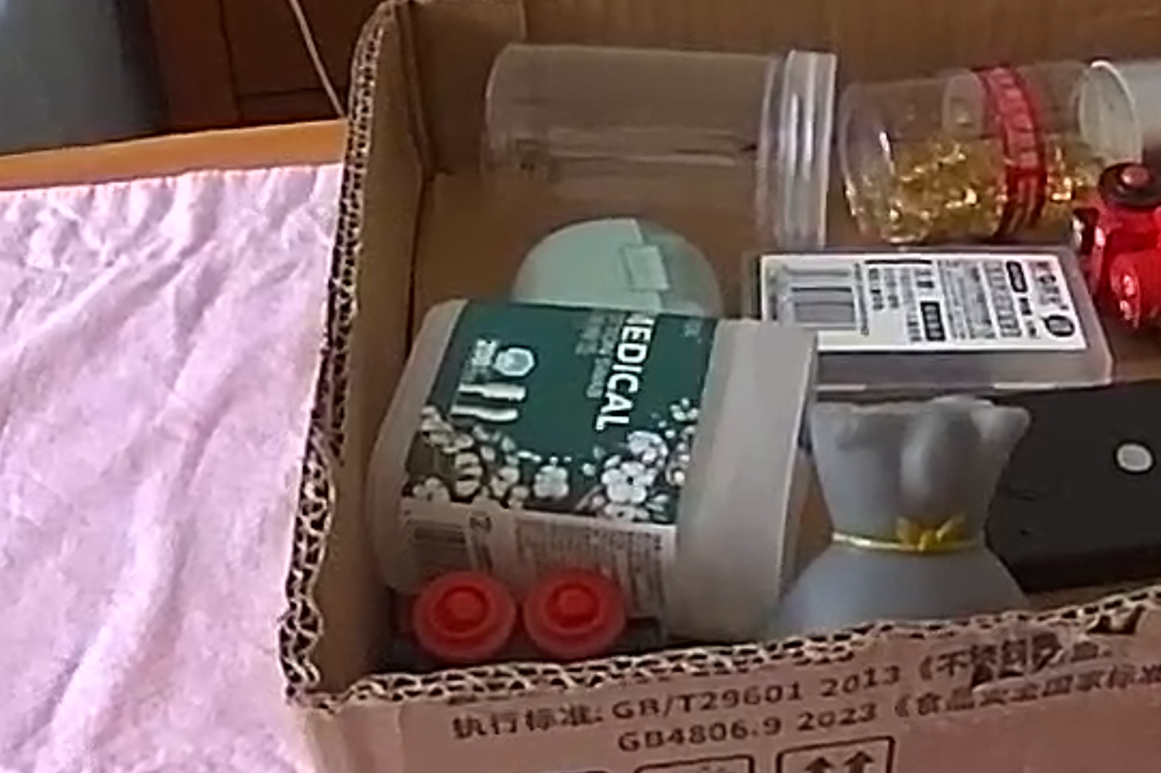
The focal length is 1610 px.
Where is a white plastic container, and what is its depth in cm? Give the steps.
Position in the image: (544, 432)
Edges: (378, 437), (798, 490)
Size in the image = √((798 - 378)² + (490 - 437)²) = 423 px
True size ≈ 8.3 cm
Distance from the camera = focal length × true size / size in the image = 1610 × 8.3 / 423 = 31.6 cm
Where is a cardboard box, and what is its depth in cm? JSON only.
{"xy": [769, 771], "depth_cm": 26.9}
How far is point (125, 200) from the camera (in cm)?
47.4
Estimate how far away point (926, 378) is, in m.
0.37
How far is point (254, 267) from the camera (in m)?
0.45
